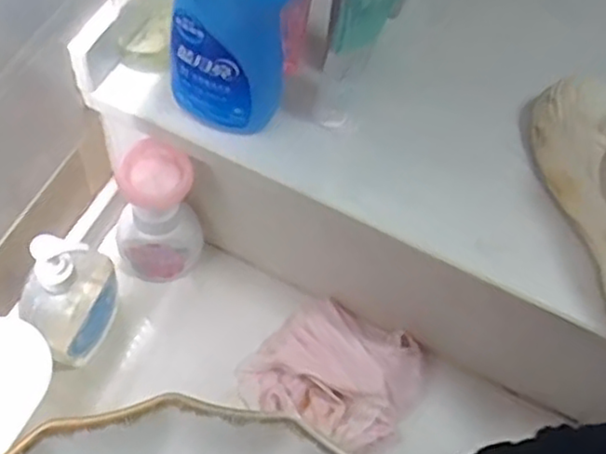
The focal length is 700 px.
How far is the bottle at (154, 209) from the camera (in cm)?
67.1
